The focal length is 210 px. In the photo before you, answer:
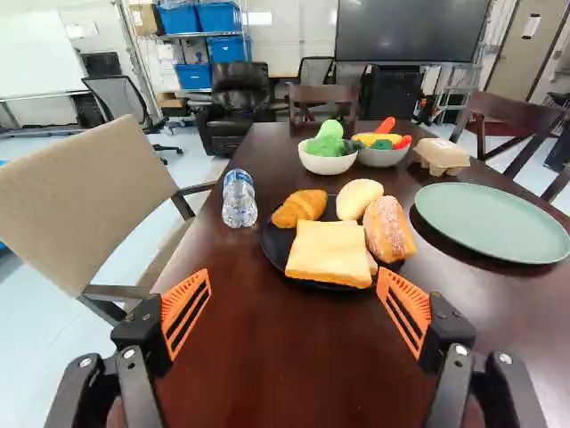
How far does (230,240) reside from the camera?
37.5cm

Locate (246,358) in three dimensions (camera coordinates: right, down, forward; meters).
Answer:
(-0.051, 0.148, 0.228)

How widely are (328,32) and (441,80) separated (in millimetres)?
2068

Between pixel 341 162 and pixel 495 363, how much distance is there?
0.495m

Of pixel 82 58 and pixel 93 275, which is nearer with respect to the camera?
pixel 93 275

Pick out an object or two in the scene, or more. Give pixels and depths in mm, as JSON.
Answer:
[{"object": "green plate", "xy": [490, 222], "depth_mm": 406}, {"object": "black plate", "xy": [274, 245], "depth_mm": 355}]

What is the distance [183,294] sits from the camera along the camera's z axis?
0.141m

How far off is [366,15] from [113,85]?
2937 mm

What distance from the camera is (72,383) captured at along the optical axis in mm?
87

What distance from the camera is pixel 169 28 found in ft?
8.059

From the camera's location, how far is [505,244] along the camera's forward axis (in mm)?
352

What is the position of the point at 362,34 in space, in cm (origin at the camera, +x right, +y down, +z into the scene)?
(89.8, -242.5, 268.6)

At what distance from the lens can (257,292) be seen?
29.3 cm

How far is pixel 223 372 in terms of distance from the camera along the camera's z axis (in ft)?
0.717

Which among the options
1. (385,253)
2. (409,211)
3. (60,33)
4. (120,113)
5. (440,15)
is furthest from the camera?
(60,33)

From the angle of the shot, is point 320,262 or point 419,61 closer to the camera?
point 320,262

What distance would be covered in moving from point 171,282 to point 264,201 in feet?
0.808

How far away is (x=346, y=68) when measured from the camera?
300.1 cm
